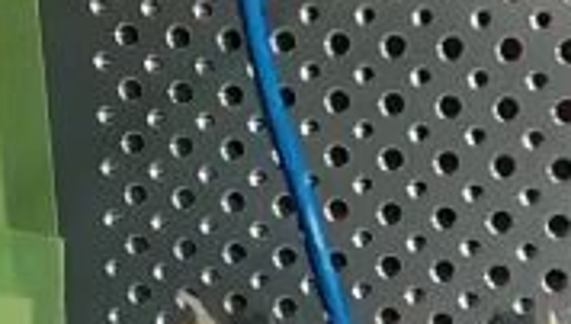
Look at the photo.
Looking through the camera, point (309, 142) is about 35.1 centimeters away.
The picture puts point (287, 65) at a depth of 34.8 centimeters.
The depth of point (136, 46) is 36.4 centimeters.
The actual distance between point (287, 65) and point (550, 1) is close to 9.4 centimeters.
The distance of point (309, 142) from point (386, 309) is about 6.9 centimeters.
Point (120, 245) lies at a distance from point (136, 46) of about 7.8 centimeters.
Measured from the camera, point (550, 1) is 31.7 centimeters away.
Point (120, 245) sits 38.3 centimeters from the camera.
